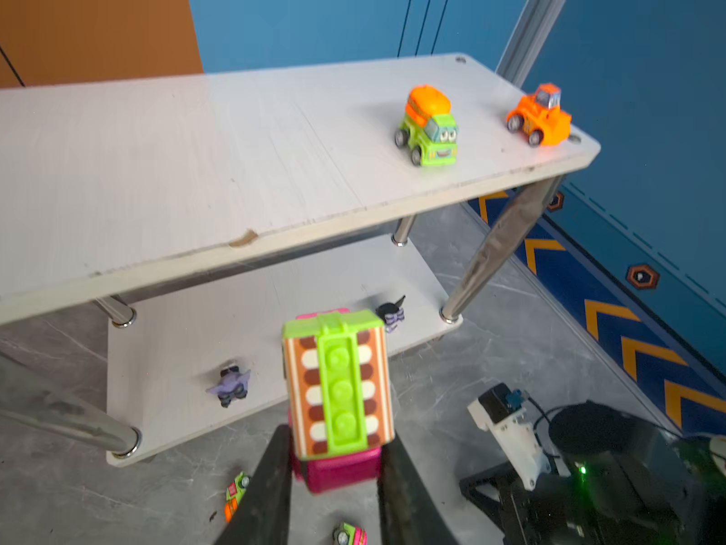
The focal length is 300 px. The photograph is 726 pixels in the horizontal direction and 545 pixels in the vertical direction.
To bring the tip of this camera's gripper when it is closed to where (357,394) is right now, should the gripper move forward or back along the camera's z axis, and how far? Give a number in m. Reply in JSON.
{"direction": "back", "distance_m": 0.019}

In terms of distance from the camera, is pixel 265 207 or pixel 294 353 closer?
pixel 294 353

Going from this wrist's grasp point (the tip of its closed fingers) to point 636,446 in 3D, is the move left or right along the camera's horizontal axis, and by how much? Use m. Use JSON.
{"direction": "right", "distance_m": 0.206}

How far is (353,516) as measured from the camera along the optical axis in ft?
1.275

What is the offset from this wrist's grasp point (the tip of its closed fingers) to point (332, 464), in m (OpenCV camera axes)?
(0.002, -0.005, -0.019)

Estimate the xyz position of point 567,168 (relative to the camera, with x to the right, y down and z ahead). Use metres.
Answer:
(0.174, -0.084, 0.278)

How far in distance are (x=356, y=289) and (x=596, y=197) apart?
0.475 meters

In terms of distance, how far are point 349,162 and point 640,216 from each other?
1.890 feet

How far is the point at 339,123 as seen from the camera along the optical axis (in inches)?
9.74

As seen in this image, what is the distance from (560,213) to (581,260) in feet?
0.314

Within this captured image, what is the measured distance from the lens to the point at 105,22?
31.7 centimetres

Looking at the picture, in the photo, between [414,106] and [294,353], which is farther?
[414,106]

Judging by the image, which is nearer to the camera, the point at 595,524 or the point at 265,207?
the point at 265,207

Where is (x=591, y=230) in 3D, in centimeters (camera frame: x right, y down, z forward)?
(43.0, -7.5, 62.2)

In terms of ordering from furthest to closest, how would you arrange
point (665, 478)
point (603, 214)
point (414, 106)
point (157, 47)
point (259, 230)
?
1. point (603, 214)
2. point (157, 47)
3. point (665, 478)
4. point (414, 106)
5. point (259, 230)

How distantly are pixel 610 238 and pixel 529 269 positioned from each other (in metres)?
0.182

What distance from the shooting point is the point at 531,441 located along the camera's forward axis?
351 mm

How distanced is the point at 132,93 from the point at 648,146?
696 mm

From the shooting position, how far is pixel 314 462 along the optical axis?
76mm

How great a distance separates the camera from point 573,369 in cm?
56.7

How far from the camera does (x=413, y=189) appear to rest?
21.1cm

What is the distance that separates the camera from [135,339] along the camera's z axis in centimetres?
39.2

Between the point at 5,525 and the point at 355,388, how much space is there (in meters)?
0.531

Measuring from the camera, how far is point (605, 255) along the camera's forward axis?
0.614 meters

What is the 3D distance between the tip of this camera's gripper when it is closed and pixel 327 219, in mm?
119

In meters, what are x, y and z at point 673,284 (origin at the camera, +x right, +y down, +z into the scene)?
(0.495, 0.017, 0.542)

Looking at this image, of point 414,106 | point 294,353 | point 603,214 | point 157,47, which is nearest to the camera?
point 294,353
